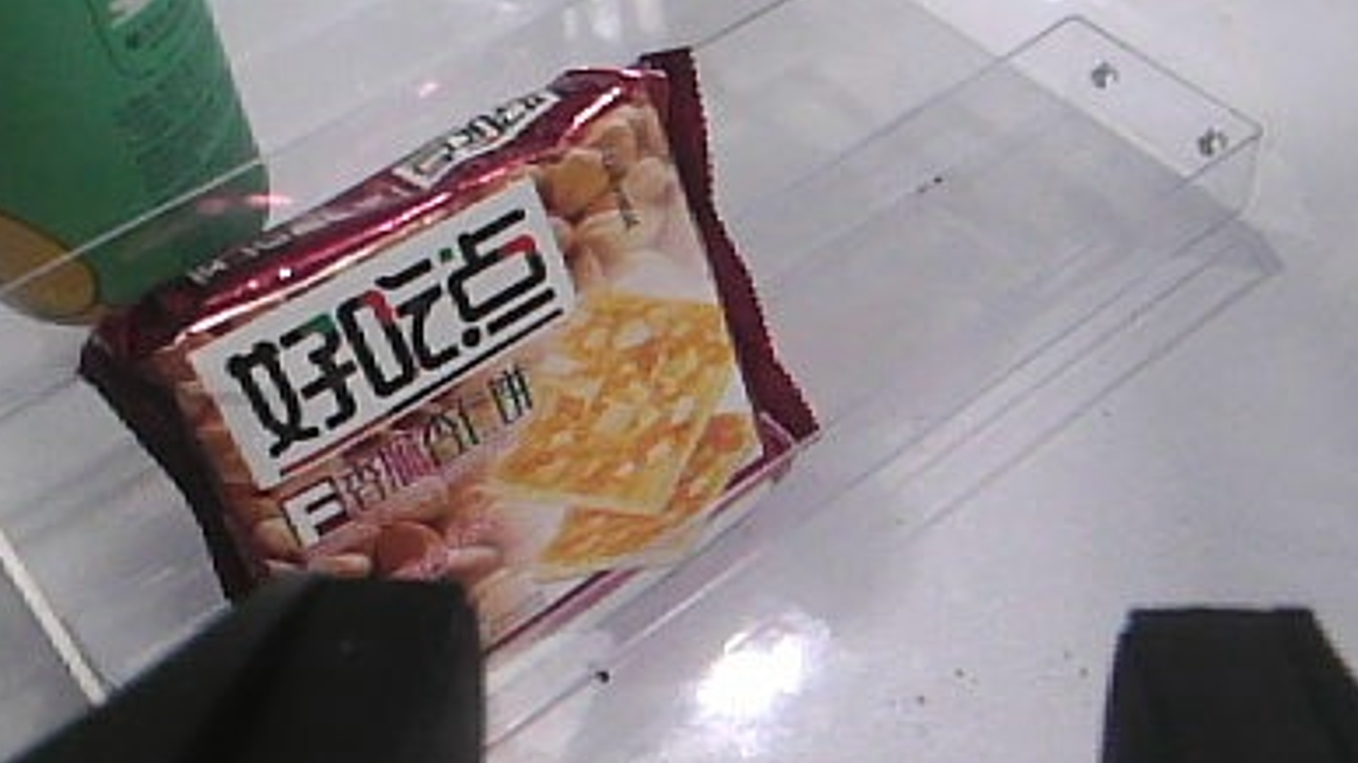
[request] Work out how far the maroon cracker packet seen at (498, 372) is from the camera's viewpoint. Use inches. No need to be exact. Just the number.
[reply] 15
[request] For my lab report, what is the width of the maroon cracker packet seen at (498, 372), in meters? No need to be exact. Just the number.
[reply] 0.14
